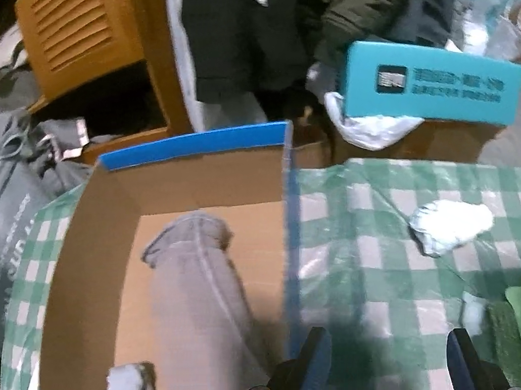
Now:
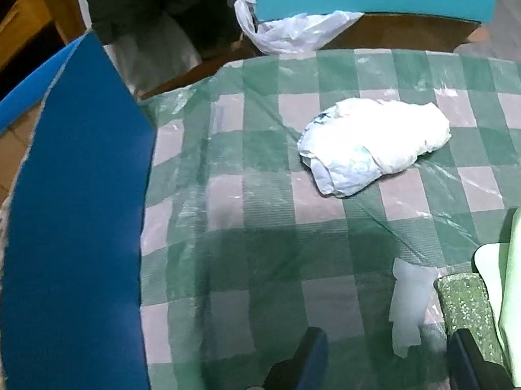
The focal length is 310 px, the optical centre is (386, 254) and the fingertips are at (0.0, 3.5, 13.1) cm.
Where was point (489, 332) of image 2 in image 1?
[515, 332]
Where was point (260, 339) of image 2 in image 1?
[394, 329]
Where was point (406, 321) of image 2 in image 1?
[470, 325]
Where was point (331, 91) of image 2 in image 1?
[422, 190]
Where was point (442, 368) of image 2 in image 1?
[487, 353]
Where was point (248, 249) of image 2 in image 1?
[385, 280]
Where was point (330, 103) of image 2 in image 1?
[424, 199]
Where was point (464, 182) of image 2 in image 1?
[498, 251]
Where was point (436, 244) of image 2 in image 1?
[484, 285]
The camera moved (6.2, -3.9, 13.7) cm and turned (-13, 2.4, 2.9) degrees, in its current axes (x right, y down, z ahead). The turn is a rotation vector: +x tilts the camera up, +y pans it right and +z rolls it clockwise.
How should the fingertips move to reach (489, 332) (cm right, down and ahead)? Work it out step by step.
In image 1: (515, 332)
Lens distortion: too large to triangulate
Depth ≈ 16.9 cm
Right of the camera ≈ 5.9 cm
Down from the camera ≈ 4.5 cm
From the fingertips = (right, down, depth) − fingertips = (5.9, 4.5, 16.9) − (0.0, 3.5, 13.1) = (5.9, 1.0, 3.8) cm
Between the fingers? no
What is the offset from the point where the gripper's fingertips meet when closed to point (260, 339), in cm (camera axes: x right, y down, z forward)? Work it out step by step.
In image 1: (394, 329)
Lens distortion: too large to triangulate
Depth ≈ 14.6 cm
Right of the camera ≈ -6.5 cm
Down from the camera ≈ 4.4 cm
From the fingertips = (right, down, depth) − fingertips = (-6.5, 4.4, 14.6) − (0.0, 3.5, 13.1) = (-6.5, 0.9, 1.5) cm
Between the fingers? no
